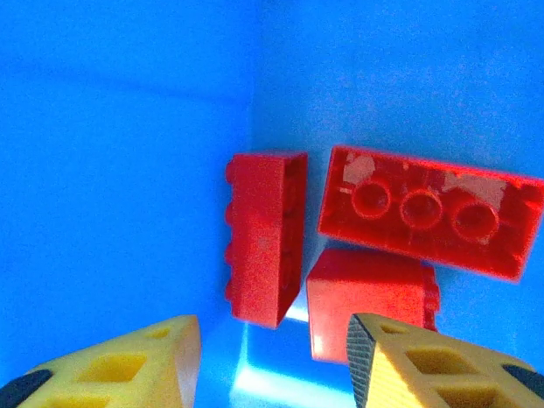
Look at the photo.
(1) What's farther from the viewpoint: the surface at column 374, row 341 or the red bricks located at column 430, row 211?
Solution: The red bricks located at column 430, row 211 sits farther back.
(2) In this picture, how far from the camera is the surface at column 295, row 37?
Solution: About 0.139 m from the camera.
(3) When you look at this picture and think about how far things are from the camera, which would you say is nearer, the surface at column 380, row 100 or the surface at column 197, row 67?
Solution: The surface at column 197, row 67 is in front.
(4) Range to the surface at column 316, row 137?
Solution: Maybe 0.144 m.
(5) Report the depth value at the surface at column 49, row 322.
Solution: About 0.075 m from the camera.
